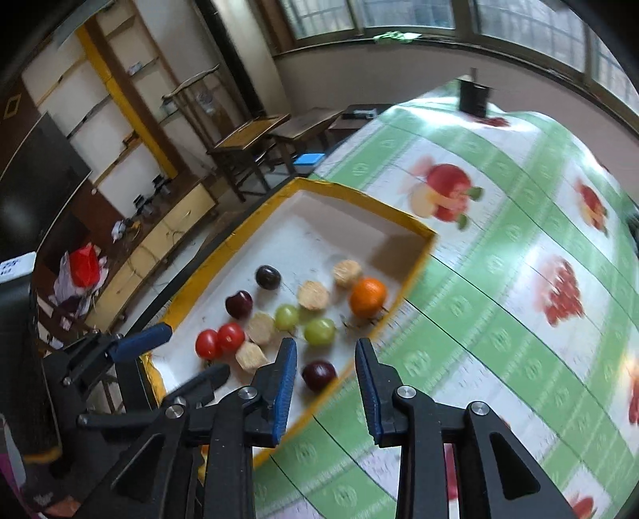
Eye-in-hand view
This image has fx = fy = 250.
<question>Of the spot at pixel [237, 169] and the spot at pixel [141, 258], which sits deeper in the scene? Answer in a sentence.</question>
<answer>Of the spot at pixel [237, 169] and the spot at pixel [141, 258], the camera is farther from the spot at pixel [237, 169].</answer>
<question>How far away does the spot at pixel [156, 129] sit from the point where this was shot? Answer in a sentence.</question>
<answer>From the lens, the spot at pixel [156, 129] is about 118.6 cm away.</answer>
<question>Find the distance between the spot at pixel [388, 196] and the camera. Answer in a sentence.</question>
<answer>Measured from the camera, the spot at pixel [388, 196] is 26.7 cm away.</answer>
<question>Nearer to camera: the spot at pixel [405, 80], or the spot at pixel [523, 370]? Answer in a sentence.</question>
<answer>Between the spot at pixel [523, 370] and the spot at pixel [405, 80], the nearer to the camera turns out to be the spot at pixel [523, 370].</answer>
